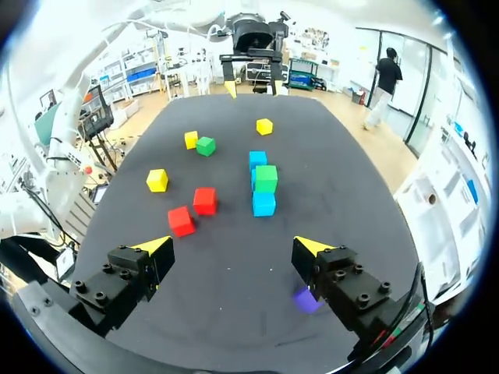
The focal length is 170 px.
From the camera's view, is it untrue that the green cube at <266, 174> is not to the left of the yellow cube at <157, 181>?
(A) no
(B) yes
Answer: A
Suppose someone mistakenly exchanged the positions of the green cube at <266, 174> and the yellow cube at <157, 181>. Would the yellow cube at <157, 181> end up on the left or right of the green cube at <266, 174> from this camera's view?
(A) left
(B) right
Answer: B
